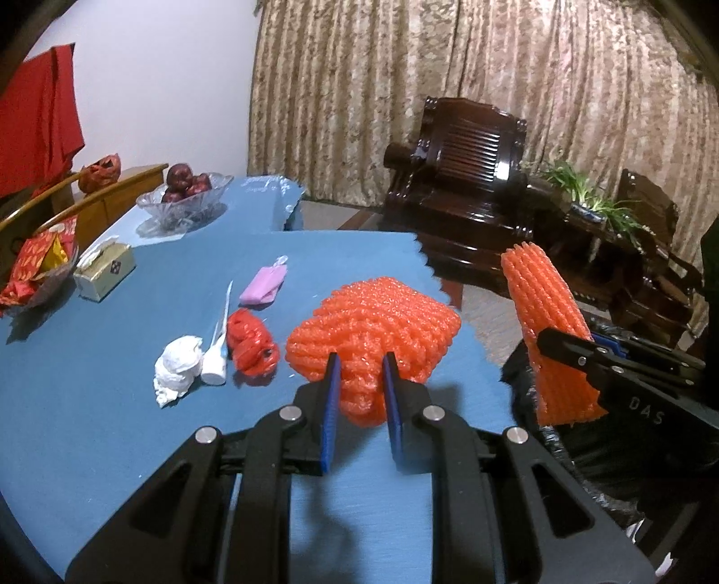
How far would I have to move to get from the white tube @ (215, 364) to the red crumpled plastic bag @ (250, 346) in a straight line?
Best guess: 4.5 centimeters.
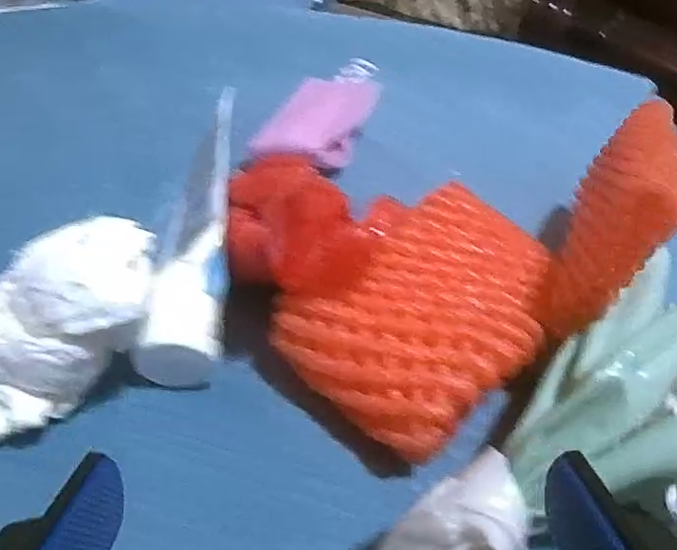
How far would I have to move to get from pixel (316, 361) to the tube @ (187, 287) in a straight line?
Best guess: 4.8 centimeters.
